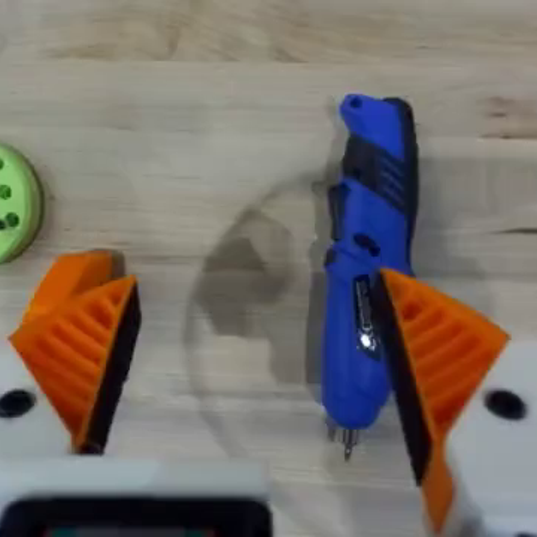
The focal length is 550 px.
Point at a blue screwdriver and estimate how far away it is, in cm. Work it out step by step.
Location: (375, 194)
Endpoints: (347, 460), (381, 99)
Span in pixels = sqrt((381 - 347)^2 + (460 - 99)^2) = 363 px
Real span: about 22.9 cm
Depth = focal length * real span / span in pixels = 550 * 22.9 / 363 = 34.7 cm
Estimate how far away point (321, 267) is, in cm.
36.9
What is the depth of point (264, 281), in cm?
37.2
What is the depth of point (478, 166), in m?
0.36
